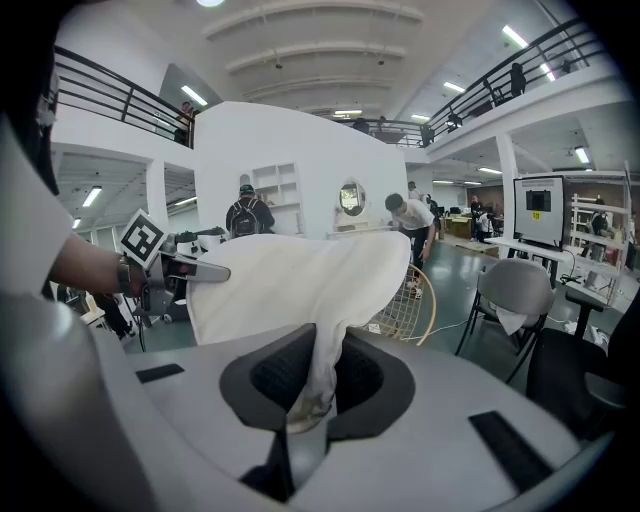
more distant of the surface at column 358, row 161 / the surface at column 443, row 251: the surface at column 443, row 251
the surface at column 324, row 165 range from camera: 2.28 m
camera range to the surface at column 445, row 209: 5.54 m
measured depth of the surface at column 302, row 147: 2.21 m
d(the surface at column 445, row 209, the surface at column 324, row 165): 6.33 m
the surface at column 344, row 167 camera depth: 2.30 m
